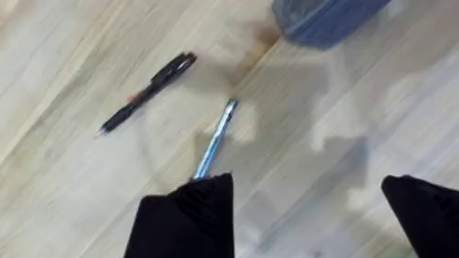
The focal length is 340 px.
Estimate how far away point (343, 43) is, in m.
0.352
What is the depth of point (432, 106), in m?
0.358
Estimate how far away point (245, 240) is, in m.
0.390
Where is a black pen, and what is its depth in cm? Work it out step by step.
Pixel: (184, 60)
Edge pixels: (97, 135), (192, 54)
Size in pixels = √((192 - 97)² + (135 - 54)²) = 125 px
True size ≈ 13.8 cm
Distance from the camera = focal length · true size / size in pixels = 340 · 13.8 / 125 = 37.5 cm
